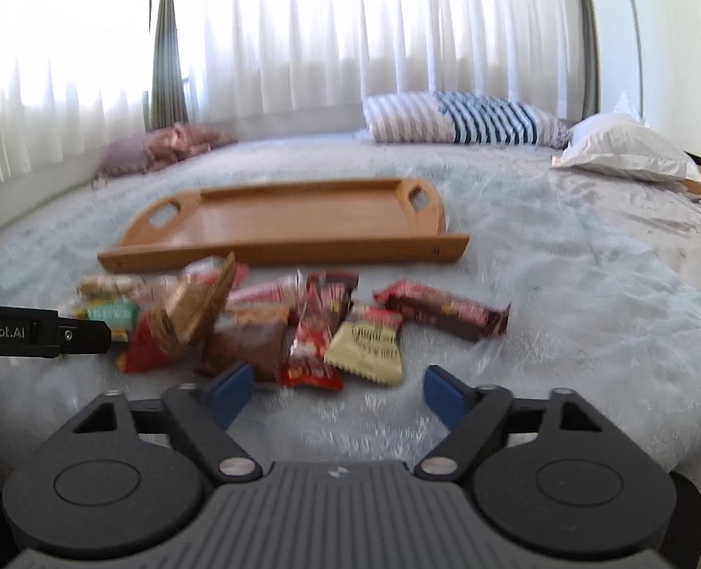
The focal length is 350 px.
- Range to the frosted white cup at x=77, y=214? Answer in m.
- Frosted white cup not visible
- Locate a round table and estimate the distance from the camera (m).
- Round table not visible
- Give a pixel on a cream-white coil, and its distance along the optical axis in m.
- Cream-white coil not found
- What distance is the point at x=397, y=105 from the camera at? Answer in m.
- 1.198 m
